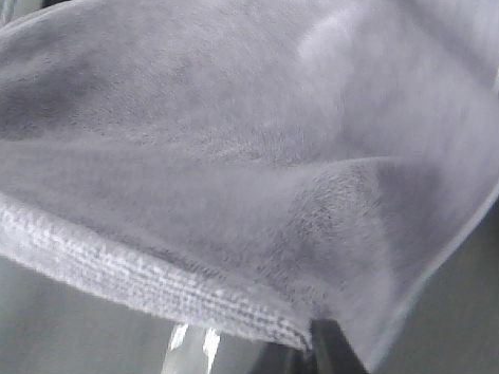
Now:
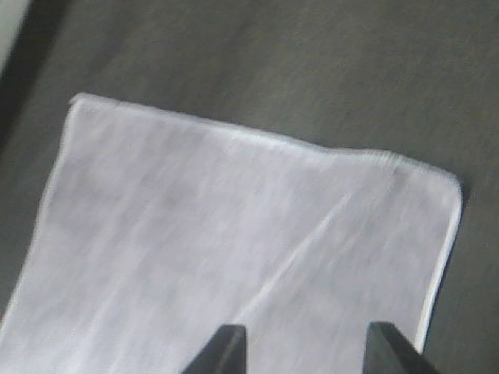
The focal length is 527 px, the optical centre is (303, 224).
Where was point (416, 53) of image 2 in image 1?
out of view
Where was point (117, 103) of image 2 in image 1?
out of view
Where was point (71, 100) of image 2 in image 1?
out of view
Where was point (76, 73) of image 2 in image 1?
out of view
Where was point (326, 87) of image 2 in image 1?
out of view
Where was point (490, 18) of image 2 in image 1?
out of view
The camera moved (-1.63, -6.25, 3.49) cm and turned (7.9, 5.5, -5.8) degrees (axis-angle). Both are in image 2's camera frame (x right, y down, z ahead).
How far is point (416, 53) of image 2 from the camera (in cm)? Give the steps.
In image 1: out of view, so can't triangulate
Estimated depth ≈ 36.1 cm
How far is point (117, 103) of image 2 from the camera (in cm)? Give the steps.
In image 1: out of view, so can't triangulate
Estimated depth ≈ 42.1 cm
